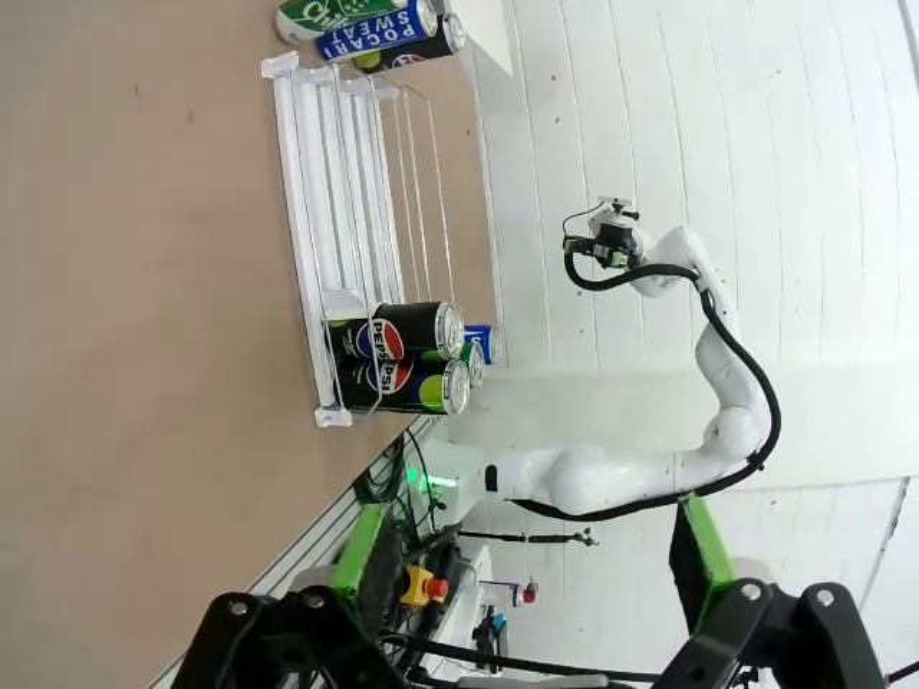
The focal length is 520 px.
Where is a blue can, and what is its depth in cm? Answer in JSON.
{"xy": [412, 22], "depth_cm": 47.2}
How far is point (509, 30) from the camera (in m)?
1.784
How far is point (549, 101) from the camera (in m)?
1.844
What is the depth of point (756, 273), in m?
1.797
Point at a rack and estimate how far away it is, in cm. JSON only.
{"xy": [342, 118], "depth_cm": 55.3}
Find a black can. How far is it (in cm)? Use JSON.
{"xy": [404, 329], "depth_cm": 48.5}
